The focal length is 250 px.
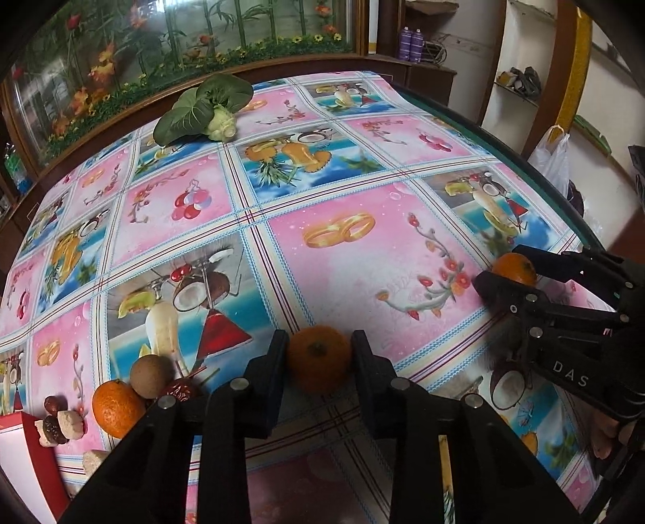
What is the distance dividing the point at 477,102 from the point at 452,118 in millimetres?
1201

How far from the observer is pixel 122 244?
0.566ft

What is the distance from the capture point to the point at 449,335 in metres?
0.127

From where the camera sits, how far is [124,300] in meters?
0.141

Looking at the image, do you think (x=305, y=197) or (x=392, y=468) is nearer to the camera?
(x=392, y=468)

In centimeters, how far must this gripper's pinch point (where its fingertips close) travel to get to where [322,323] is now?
0.8

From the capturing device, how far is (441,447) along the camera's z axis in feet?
0.300

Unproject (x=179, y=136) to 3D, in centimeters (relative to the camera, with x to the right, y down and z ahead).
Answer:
(-18.9, -18.3, 25.7)

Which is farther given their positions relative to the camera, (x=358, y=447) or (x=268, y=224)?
(x=268, y=224)

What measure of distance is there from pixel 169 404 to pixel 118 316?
122mm

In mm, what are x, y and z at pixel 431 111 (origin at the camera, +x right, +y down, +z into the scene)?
(194, -280, 333)

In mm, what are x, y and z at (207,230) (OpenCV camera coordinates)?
(-86, -33, 174)

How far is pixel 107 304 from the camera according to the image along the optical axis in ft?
0.456

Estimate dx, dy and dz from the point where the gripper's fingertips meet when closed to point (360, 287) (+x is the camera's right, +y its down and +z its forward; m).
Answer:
(0.024, -0.026, 0.015)

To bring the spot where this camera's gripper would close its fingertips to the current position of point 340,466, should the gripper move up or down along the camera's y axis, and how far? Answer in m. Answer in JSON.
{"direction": "down", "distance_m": 0.057}

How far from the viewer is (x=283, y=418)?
10.5 cm

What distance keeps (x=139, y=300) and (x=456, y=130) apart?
0.440 metres

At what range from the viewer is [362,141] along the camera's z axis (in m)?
0.249

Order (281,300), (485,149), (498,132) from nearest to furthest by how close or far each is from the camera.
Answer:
1. (281,300)
2. (485,149)
3. (498,132)

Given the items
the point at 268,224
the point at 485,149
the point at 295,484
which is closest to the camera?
the point at 295,484

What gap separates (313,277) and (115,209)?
9.68 inches

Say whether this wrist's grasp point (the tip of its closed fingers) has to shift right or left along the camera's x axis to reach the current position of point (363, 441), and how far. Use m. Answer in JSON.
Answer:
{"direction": "right", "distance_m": 0.021}

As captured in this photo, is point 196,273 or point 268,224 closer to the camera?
point 196,273

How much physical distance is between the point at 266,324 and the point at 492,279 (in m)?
0.138

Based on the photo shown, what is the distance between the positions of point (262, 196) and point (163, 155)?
0.205 meters

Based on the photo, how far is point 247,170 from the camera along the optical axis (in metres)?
0.218

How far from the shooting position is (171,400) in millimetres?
63
